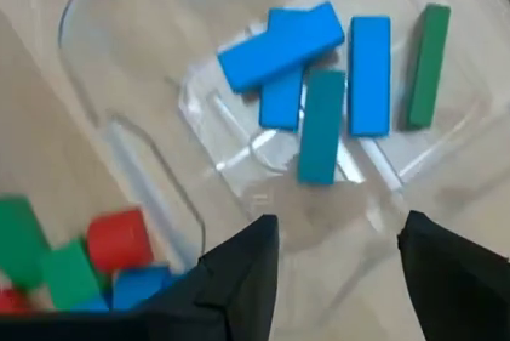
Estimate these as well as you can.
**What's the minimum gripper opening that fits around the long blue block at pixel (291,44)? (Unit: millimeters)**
26 millimeters

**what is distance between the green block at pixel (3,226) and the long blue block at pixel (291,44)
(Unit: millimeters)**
215 millimeters

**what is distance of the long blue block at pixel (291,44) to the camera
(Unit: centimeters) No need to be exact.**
24 centimeters

